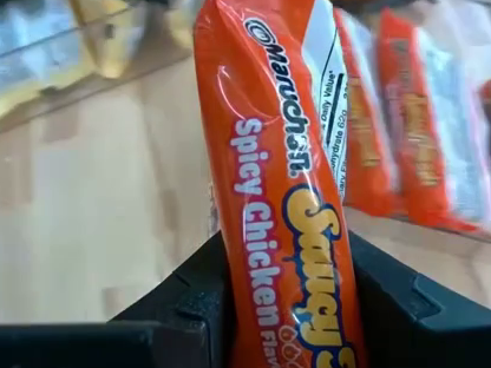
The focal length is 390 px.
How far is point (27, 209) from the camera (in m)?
0.308
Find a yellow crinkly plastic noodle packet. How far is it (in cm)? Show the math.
Location: (12, 72)
Endpoints: (0, 9), (33, 98)
Span in the image = √((33 - 0)² + (98 - 9)²) = 95 px
Actual span ≈ 8.1 cm
Distance = focal length × actual span / span in the image = 390 × 8.1 / 95 = 33.3 cm
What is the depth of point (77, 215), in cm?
30.6
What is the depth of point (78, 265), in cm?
29.4
